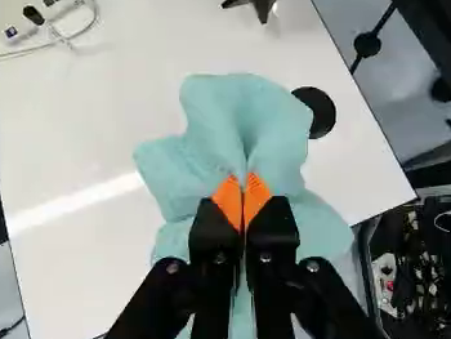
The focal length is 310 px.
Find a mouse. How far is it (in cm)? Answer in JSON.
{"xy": [321, 101], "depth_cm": 51.1}
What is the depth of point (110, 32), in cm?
54.9
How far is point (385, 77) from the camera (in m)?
1.341
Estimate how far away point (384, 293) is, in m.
1.038
